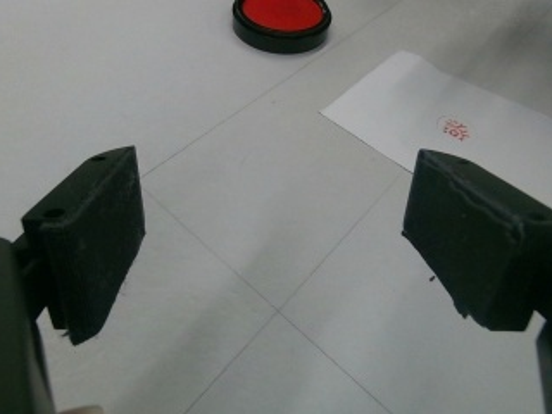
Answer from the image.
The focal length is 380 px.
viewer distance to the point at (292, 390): 14 centimetres
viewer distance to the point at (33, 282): 7 centimetres
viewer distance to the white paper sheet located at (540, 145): 23 centimetres
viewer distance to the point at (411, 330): 15 centimetres
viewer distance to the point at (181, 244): 16 centimetres
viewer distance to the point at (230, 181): 19 centimetres
